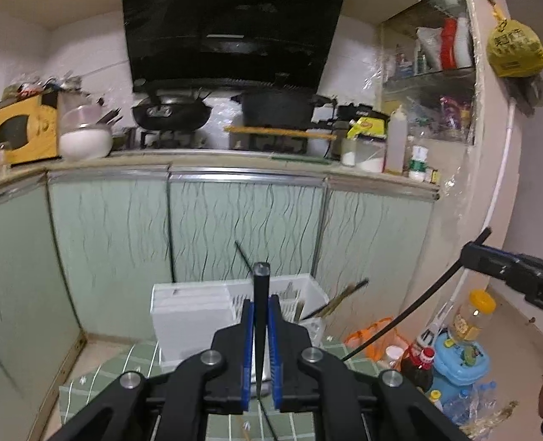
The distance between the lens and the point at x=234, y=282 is 36 cm.
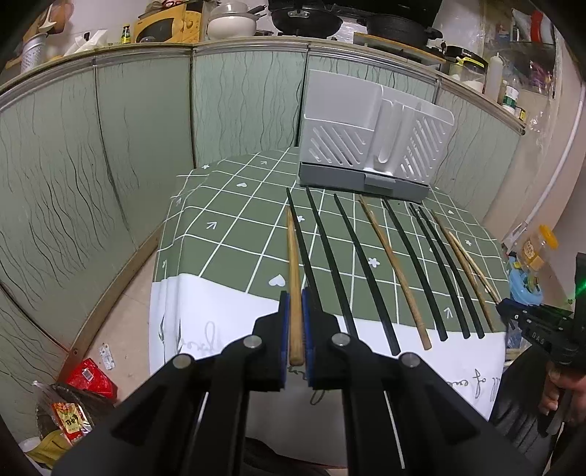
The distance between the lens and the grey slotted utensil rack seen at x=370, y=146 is 30 cm.
